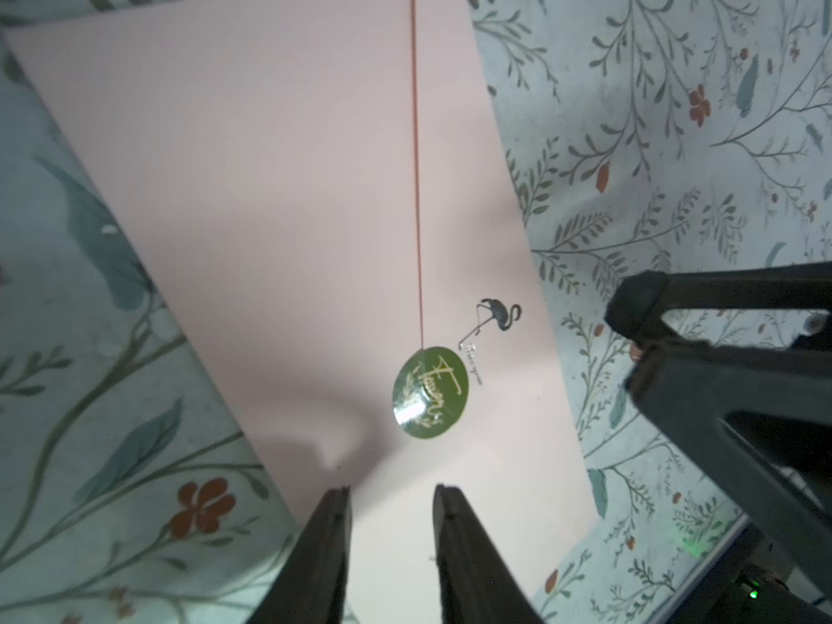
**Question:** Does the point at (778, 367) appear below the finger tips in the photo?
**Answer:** no

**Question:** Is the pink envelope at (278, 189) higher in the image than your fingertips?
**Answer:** yes

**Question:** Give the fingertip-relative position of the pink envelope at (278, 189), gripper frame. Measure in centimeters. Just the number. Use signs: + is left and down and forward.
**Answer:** (+2.9, -7.4, +2.4)

